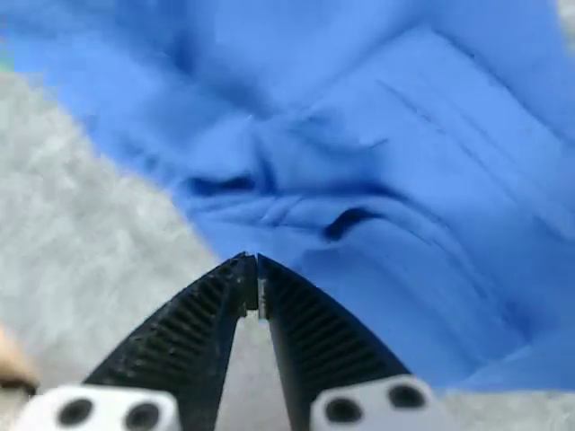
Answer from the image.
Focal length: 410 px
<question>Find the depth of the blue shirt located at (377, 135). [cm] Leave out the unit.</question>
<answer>13.5</answer>
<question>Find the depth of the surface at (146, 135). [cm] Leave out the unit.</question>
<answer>14.5</answer>
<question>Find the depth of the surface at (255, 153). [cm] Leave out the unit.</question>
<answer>13.8</answer>
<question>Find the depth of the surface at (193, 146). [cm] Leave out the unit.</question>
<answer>14.3</answer>
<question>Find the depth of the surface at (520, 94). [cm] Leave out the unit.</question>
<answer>12.2</answer>
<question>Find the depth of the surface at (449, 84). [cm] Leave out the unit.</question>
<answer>12.5</answer>
